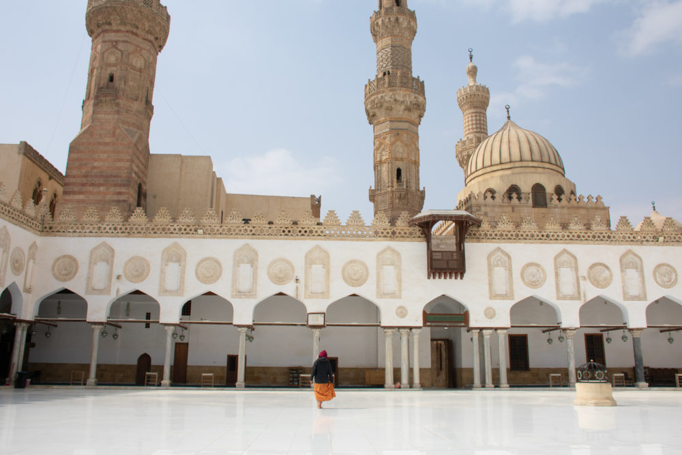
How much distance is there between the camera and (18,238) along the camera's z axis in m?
18.4

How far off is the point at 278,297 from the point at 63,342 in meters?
8.51

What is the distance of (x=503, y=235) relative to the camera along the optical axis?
67.6 ft

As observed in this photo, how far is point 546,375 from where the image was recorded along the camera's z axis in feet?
74.4

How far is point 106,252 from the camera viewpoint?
1991cm

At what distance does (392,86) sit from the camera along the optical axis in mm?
28312

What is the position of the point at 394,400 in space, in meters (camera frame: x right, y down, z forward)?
(1.26, 4.08, 13.35)

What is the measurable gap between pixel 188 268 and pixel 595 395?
1356cm

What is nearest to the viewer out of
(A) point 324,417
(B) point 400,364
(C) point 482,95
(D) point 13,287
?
(A) point 324,417

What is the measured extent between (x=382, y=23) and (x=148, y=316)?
62.1 feet

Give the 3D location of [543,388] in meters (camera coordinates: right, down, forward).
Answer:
(7.06, 5.62, 19.81)

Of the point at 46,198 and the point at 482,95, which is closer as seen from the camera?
the point at 46,198

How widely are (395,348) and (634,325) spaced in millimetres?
8794

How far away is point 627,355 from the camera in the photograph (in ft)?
76.2

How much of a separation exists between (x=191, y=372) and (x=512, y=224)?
44.0 ft

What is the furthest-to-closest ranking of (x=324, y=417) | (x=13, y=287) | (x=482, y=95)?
1. (x=482, y=95)
2. (x=13, y=287)
3. (x=324, y=417)

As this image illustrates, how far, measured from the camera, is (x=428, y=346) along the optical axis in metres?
22.4

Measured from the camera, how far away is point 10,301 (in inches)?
864

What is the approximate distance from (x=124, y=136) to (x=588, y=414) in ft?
65.2

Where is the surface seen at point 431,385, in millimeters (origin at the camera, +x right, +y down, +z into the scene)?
(3606, 6287, 22641)

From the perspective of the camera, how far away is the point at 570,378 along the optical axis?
19.9m

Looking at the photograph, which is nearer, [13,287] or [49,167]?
[13,287]

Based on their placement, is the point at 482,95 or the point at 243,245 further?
the point at 482,95
